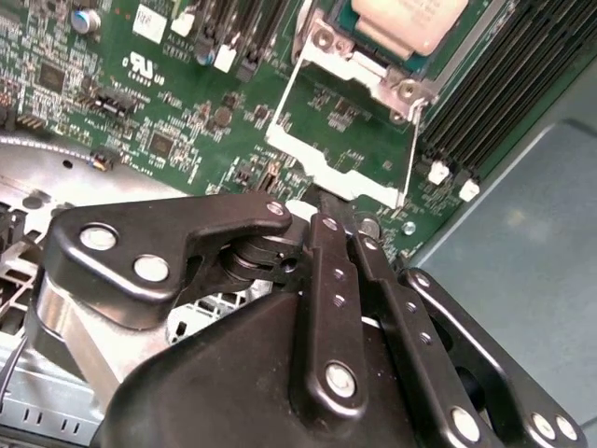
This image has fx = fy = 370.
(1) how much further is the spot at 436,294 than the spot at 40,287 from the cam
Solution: Approximately 4 cm.
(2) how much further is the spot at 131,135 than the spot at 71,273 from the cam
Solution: Approximately 13 cm.
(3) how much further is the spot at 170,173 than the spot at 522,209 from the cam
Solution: Approximately 3 cm.
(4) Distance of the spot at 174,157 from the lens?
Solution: Approximately 20 cm.
